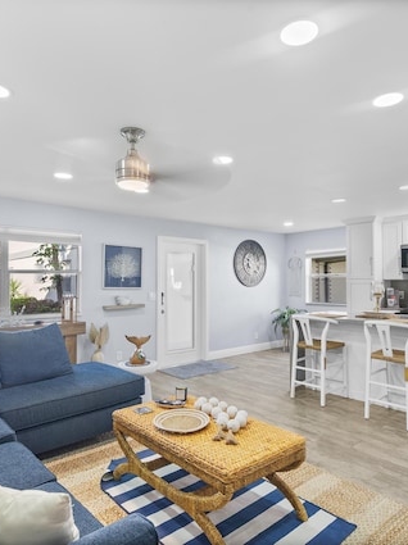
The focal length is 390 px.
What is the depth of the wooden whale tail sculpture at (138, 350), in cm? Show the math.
Edges: (137, 335), (137, 365)
Physical size ≈ 29.2 cm
Apparent size = 365 - 335 = 30 px
Depth = focal length × physical size / apparent size = 390 × 29.2 / 30 = 379.6 cm
